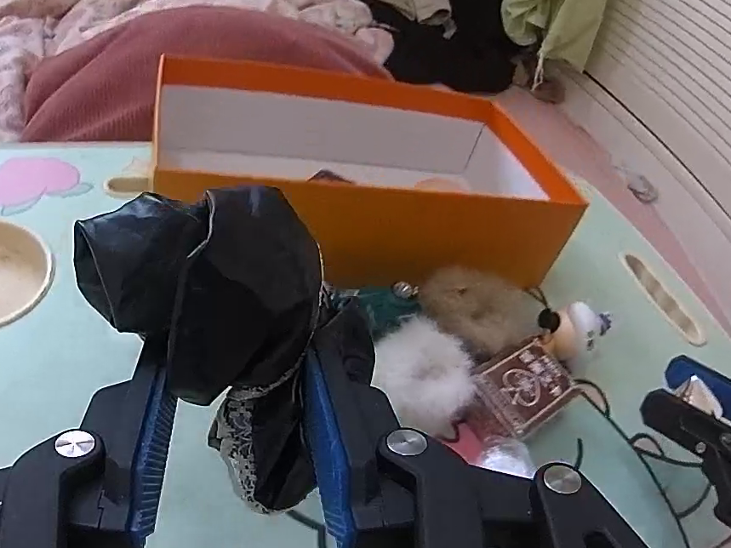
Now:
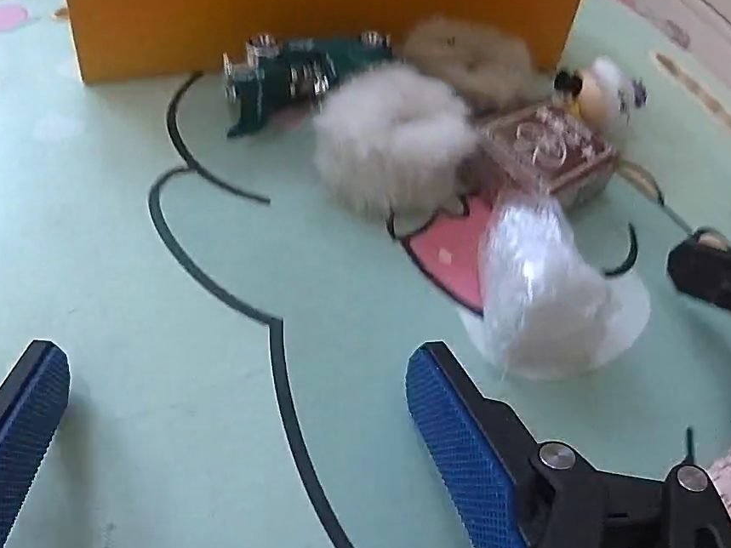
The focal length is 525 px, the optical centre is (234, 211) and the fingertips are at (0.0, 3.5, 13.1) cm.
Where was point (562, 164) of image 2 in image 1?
[535, 403]
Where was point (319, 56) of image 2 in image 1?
[361, 303]
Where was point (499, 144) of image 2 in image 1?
[490, 390]
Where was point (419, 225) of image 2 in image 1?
[423, 448]
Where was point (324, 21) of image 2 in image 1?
[362, 259]
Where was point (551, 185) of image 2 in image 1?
[524, 424]
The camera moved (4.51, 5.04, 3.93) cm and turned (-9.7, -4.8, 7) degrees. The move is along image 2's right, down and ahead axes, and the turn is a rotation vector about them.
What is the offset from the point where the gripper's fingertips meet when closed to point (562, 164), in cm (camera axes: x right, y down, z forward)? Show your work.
Match in image 1: (535, 403)
Lens distortion: too large to triangulate
Depth by eye ~ 15.0 cm
Right of the camera ~ 11.0 cm
Down from the camera ~ -1.6 cm
Offset = (right, down, depth) - fingertips = (11.0, -1.6, 15.0) - (0.0, 3.5, 13.1) = (11.0, -5.1, 1.9) cm
Would the fingertips close on that exact spot? no
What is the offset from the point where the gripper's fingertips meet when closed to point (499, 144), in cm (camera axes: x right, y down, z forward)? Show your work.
Match in image 1: (490, 390)
Lens distortion: too large to triangulate
Depth by eye ~ 15.5 cm
Right of the camera ~ 8.7 cm
Down from the camera ~ -2.2 cm
Offset = (right, down, depth) - fingertips = (8.7, -2.2, 15.5) - (0.0, 3.5, 13.1) = (8.7, -5.7, 2.4) cm
Would the fingertips close on that exact spot? no
